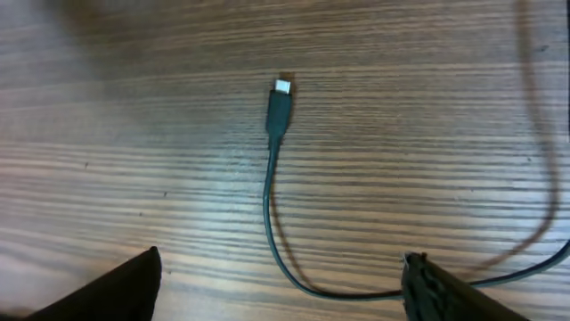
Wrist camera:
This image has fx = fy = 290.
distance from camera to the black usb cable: 157 millimetres
